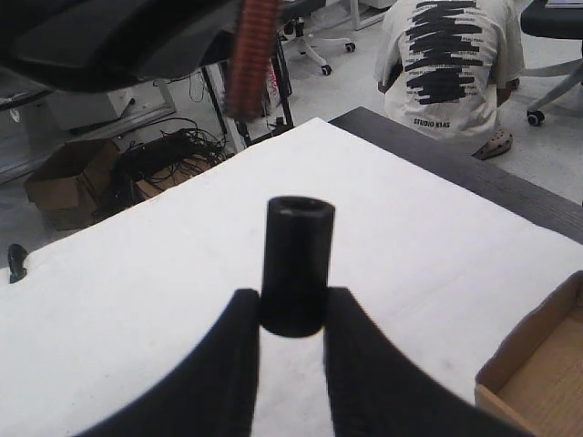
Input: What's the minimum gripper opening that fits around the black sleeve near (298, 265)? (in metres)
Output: I'd estimate 0.017 metres.
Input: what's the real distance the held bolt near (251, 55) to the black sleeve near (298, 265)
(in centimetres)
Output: ~5.4 centimetres
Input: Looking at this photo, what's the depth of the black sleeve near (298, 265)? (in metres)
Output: About 0.113 metres.
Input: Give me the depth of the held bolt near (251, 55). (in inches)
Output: That's 4.4 inches.
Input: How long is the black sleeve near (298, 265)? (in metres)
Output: That's around 0.037 metres.
